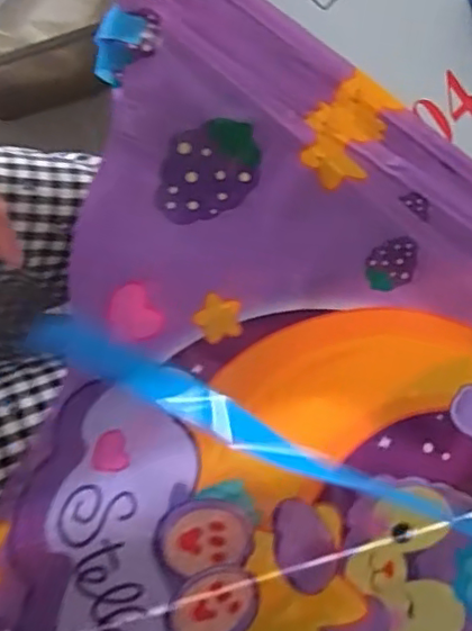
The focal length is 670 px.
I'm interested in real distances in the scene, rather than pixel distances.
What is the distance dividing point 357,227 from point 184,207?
136mm

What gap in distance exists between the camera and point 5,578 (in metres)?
0.493

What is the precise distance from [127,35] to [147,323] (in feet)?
0.760

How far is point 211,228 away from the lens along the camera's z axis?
52.3cm

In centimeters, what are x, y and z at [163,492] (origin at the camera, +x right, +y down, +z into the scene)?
(-4.7, 11.8, 49.2)

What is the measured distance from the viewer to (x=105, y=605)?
1.599 ft

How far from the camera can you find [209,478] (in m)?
0.486

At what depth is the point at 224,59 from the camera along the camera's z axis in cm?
52.1

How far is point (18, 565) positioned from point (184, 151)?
0.313 m

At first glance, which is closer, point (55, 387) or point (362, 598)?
point (362, 598)

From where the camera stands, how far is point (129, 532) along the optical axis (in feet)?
1.599

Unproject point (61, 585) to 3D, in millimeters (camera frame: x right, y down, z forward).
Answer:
(-113, 176, 489)

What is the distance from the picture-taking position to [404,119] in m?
0.512

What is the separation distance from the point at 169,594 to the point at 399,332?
23.8 cm

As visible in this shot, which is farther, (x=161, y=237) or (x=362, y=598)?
(x=161, y=237)

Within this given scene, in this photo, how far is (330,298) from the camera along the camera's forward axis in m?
0.508

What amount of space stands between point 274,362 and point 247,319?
3.9cm

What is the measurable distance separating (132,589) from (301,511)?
0.407ft

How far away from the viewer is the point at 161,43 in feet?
1.729

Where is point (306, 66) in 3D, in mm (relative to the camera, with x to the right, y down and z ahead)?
(57, -201, 517)
